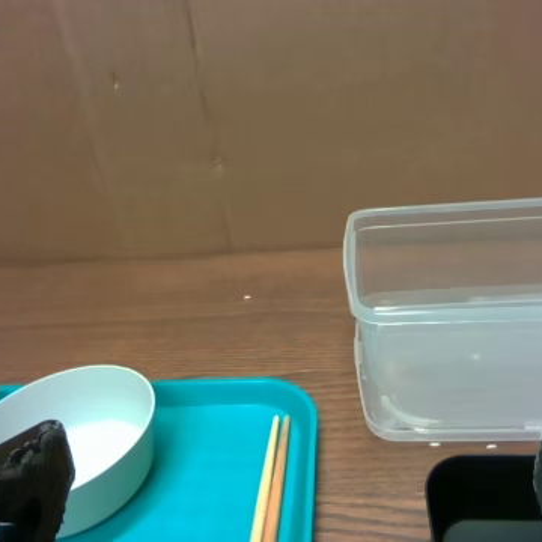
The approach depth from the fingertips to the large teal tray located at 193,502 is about 0.144m.
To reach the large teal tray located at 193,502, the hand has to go left.
